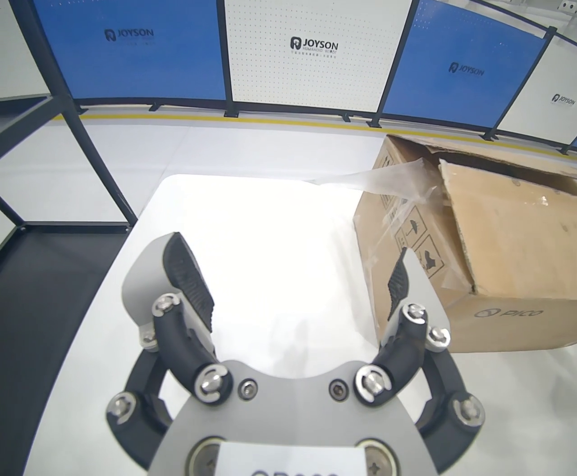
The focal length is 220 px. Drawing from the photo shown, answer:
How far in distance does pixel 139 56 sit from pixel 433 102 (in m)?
2.811

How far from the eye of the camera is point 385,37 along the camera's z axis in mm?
1732

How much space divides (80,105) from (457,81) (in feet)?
12.112

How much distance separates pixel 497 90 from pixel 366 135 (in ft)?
5.077

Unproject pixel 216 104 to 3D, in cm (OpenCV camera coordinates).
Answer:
(-75.6, -129.4, 203.4)

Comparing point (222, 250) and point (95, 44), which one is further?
point (95, 44)

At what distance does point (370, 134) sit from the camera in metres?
2.144

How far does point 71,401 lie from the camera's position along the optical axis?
199 millimetres

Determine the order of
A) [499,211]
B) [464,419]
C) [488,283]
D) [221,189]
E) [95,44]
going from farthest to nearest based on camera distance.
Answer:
[95,44] → [221,189] → [499,211] → [488,283] → [464,419]

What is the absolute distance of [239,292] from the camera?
29.8 centimetres

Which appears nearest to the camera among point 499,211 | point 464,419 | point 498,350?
point 464,419

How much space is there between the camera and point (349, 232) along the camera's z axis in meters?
0.387

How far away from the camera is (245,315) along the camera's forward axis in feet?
0.912

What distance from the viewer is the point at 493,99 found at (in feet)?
7.016

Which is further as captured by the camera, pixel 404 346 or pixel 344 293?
pixel 344 293

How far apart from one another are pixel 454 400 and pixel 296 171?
1628 millimetres

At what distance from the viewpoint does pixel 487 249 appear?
152 mm

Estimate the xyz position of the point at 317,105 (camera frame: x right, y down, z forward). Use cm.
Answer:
(23.3, -132.6, 212.8)

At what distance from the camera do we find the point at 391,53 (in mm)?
1824

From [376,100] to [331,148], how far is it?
32.05 inches

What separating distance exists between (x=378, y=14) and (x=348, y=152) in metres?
1.124

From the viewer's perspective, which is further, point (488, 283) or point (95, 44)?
point (95, 44)

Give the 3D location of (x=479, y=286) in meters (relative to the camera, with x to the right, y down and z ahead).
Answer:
(0.124, 0.032, 0.138)
